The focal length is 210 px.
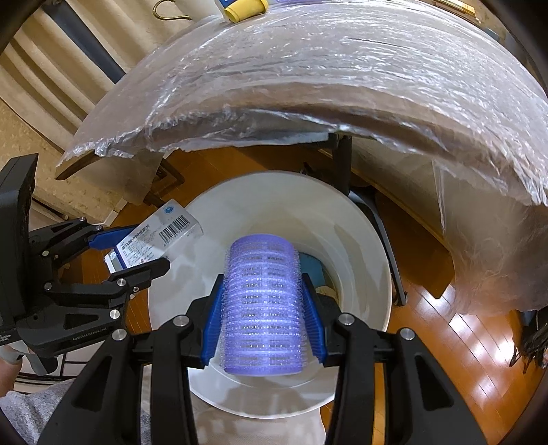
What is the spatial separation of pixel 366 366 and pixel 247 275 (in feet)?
0.214

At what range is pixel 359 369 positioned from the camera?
0.049 metres

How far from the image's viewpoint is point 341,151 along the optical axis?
0.564 meters

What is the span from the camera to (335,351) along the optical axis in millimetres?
61

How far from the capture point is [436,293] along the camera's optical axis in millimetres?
656

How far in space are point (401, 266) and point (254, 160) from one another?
1.034m

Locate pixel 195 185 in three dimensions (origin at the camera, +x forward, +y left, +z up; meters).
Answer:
(1.366, 0.473, 0.312)

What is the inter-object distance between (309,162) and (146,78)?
109.5 cm

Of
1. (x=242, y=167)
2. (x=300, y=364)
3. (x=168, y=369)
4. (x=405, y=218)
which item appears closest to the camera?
(x=168, y=369)

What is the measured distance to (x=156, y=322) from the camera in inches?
8.95

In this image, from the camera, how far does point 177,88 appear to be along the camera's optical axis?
94mm

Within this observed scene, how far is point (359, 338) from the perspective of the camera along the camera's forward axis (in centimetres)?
6.3

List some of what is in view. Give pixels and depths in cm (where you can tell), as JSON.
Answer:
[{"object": "purple hair roller", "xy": [264, 305], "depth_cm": 8.8}, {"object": "box", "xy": [154, 240]}, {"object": "yellow cup", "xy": [245, 10]}]

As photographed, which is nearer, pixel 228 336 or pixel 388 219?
pixel 228 336

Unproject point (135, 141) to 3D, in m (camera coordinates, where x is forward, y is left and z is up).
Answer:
(0.097, 0.074, 0.052)

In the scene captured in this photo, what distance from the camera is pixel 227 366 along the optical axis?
75mm

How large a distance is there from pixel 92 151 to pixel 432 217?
0.689 meters
